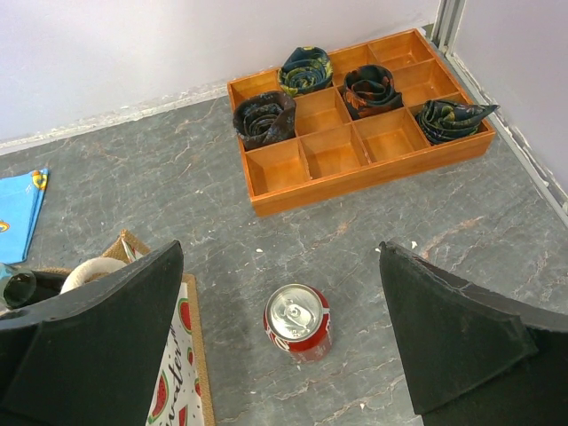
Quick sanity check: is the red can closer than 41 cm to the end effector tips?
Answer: Yes.
